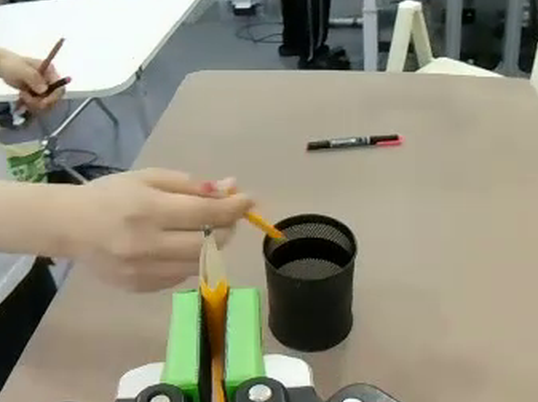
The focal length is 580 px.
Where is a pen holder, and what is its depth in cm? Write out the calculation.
Pixel: (297, 321)
Edges: (310, 214), (310, 351)
Size in pixels = 351 - 214 = 137 px
True size ~ 12.8 cm
Distance from the camera = focal length * true size / size in pixels = 580 * 12.8 / 137 = 54.2 cm
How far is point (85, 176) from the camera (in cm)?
234.9
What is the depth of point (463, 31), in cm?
278.5
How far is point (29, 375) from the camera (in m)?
0.54
